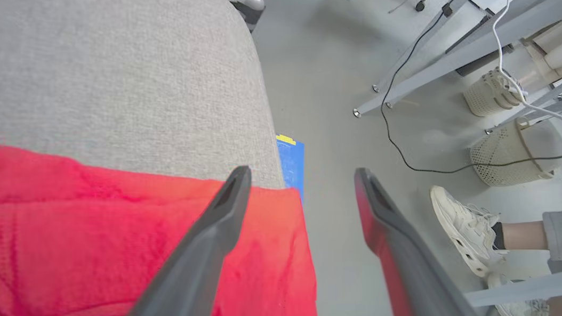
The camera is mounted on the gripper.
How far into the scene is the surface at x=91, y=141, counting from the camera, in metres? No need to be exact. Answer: 0.18 metres.
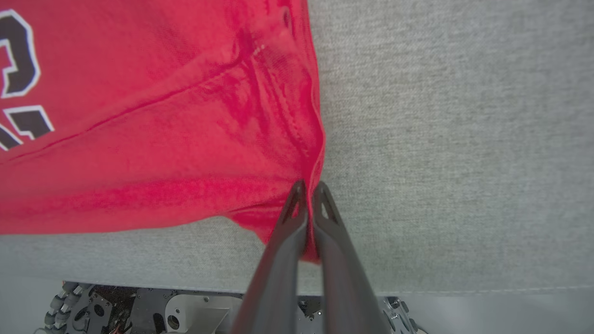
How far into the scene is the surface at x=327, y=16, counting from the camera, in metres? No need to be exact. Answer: 0.09 metres.
